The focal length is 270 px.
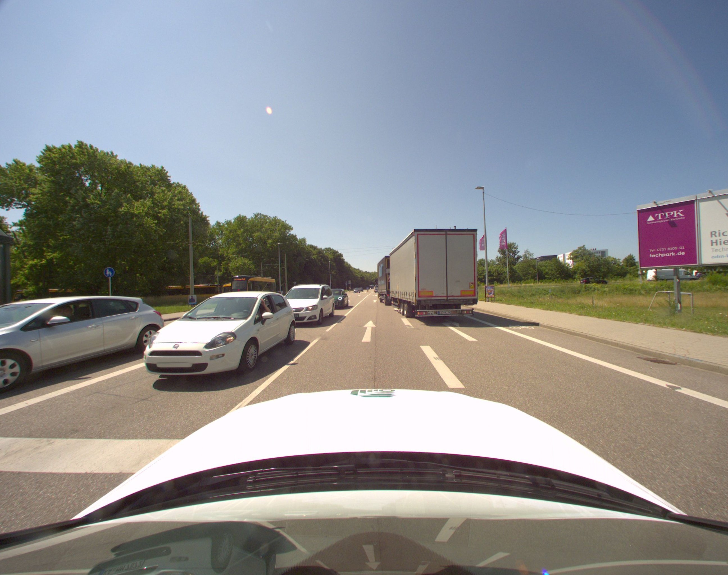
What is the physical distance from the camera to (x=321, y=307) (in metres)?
11.5

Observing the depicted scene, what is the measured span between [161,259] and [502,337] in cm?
4155

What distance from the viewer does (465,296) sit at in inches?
410

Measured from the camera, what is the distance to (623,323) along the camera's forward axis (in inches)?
355

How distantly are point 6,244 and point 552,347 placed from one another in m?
23.3

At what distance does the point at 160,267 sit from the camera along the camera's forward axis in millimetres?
40266

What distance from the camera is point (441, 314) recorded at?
1077cm

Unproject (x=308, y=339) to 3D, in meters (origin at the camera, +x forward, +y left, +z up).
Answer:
(8.15, 1.81, -1.58)

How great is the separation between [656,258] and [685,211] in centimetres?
286

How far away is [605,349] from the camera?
6.39 metres

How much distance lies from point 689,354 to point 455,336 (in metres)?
4.70

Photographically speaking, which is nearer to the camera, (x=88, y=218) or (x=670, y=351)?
(x=670, y=351)

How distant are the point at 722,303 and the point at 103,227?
66711 mm

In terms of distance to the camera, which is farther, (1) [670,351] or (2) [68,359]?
(1) [670,351]

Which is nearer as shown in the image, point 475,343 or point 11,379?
point 11,379

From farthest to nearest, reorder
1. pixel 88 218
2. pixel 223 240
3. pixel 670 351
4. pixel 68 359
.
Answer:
pixel 223 240 → pixel 88 218 → pixel 670 351 → pixel 68 359

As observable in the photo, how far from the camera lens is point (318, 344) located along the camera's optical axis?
748 centimetres

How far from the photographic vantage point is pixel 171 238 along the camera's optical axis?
33.3 m

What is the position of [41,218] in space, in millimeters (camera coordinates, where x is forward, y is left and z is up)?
(28259, 33931, 6961)

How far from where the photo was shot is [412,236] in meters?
10.9

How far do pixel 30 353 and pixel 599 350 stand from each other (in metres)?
11.3

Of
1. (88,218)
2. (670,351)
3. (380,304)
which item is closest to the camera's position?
(670,351)

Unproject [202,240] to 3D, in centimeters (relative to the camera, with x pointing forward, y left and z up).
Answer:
(4106, 2516, 681)
